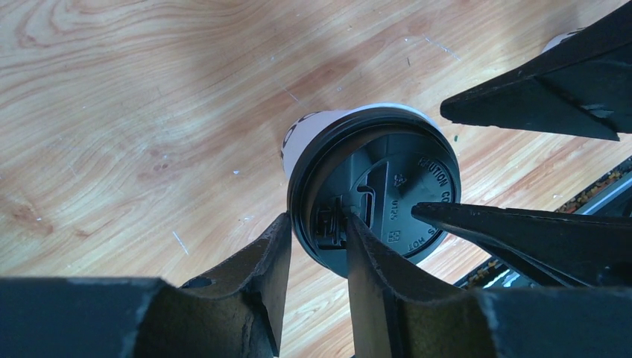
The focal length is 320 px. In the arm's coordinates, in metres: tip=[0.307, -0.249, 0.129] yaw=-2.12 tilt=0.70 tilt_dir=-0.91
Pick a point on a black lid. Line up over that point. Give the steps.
Black lid: at (375, 165)
Where the gripper would land: (318, 219)
Offset right in the image ≈ 0.024 m
Offset up in the image ≈ 0.025 m
Image right, in the arm's axes = (cos(yaw), sin(yaw)) = (cos(-2.12), sin(-2.12)) = (-0.522, -0.853)
Image up, in the arm's axes = (-sin(yaw), cos(yaw)) = (0.853, -0.522)
Move = offset right × image right + offset up × image up = 0.024 × (-0.522, -0.853) + 0.025 × (0.853, -0.522) = (0.009, -0.034) m
Goal = tip + move = (0.307, -0.249) + (0.009, -0.034) = (0.316, -0.283) m
Length of the move = √(0.009² + (-0.034)²) = 0.035 m
Lined up before the move (within 0.02 m)? 0.035 ≥ 0.02, so no
